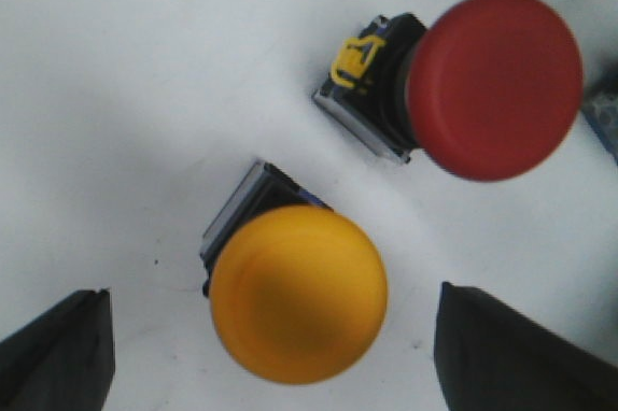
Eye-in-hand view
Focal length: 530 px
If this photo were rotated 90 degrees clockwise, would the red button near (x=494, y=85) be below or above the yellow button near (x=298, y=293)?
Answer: below
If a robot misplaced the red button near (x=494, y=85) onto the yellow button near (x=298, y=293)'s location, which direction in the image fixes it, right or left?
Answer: right
